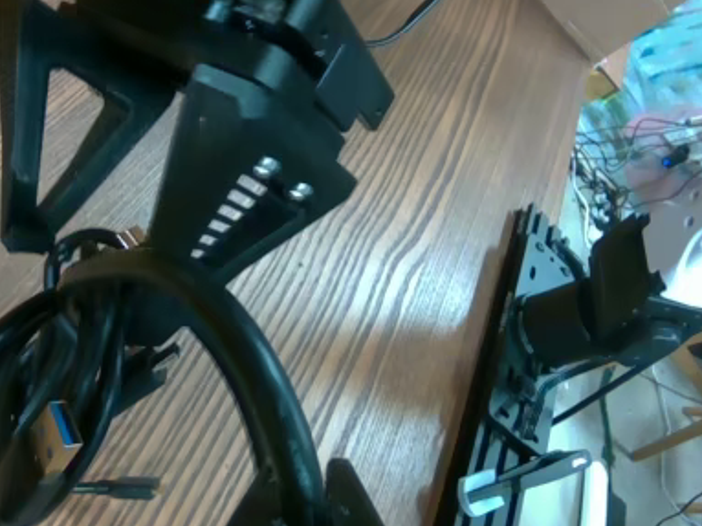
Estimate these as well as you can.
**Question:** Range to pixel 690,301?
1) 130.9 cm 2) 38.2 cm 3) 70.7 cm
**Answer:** 2

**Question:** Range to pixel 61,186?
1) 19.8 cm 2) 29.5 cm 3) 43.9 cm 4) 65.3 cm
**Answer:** 1

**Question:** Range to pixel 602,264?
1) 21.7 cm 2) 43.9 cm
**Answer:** 2

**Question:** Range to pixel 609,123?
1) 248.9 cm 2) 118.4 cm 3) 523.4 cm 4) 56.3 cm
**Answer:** 1

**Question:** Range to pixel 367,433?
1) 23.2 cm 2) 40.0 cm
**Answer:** 2

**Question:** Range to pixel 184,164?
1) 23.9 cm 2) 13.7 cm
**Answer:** 2

